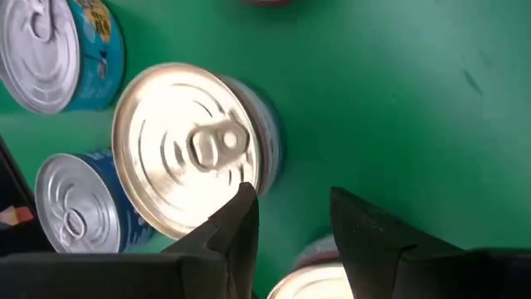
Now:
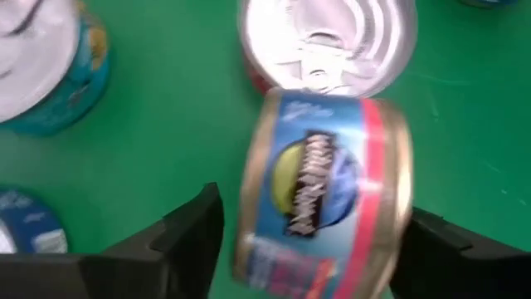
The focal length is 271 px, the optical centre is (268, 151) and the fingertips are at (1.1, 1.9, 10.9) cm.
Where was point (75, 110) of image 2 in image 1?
[108, 78]
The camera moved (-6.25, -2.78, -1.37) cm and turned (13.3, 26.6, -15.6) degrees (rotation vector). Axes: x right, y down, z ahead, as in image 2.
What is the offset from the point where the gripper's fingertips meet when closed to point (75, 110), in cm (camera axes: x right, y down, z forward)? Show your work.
In image 1: (108, 78)
Lens distortion: small
Corrected for the turn = (108, 78) rotated by (-13.3, -26.6, 15.6) degrees = (-86, 44)
Parallax in x = -86 - 75 = -161 px
Pixels from centre = -86 - 268 = -354 px
Depth = (focal length * move right - pixels from centre * move ahead) / parallax = (271 * (-6.25) - (-354) * (-1.37)) / (-161) = (-1693.75 - 484.98) / (-161) = -2178.73 / (-161) = 13.5 cm
Right of the camera ~ -9.8 cm
Down from the camera ~ -2.1 cm
From the fingertips = (right, down, depth) - fingertips = (-9.8, -2.1, 13.5) - (1.1, 1.9, 10.9) = (-10.9, -4.0, 2.6) cm
If I closed now, would that point be between the fingertips? no
